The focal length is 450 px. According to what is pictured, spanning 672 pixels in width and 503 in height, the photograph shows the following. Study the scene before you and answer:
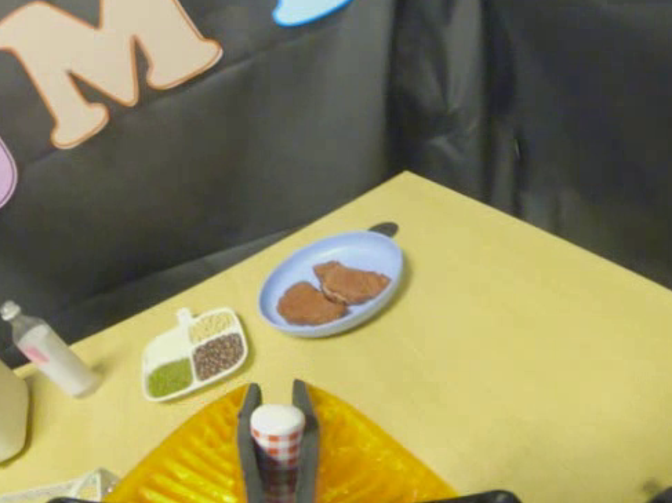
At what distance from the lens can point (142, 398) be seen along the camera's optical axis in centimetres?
54.8

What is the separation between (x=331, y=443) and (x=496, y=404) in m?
0.304

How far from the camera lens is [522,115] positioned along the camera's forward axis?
96.5cm

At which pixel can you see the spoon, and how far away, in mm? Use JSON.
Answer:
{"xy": [279, 470], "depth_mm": 107}

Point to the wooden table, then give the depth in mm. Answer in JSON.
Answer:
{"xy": [560, 374], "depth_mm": 356}

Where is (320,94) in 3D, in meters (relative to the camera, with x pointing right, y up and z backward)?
(-0.024, 0.358, -0.852)

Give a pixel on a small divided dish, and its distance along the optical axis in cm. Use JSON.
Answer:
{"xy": [195, 354], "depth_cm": 57.3}

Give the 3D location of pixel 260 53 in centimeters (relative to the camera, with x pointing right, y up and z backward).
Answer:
(-14.1, 44.7, -79.9)

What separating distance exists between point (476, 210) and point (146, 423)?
557 mm

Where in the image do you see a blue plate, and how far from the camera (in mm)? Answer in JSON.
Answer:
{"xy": [334, 281], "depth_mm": 593}

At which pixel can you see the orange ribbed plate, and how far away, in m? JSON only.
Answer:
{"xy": [202, 470], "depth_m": 0.092}

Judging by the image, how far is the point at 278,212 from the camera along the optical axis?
93.8 centimetres

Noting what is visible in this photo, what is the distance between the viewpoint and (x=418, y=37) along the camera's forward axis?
856 mm

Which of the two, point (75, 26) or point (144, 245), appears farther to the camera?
point (144, 245)

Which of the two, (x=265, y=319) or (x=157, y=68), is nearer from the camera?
(x=265, y=319)

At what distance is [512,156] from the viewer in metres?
1.028

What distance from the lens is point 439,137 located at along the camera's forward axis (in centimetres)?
95.9

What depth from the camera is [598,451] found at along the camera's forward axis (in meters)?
0.276

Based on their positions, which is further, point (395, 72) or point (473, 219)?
point (395, 72)

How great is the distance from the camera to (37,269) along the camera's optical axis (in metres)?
0.824

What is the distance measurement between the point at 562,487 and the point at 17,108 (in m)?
1.042

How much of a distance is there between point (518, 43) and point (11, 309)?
113.2cm
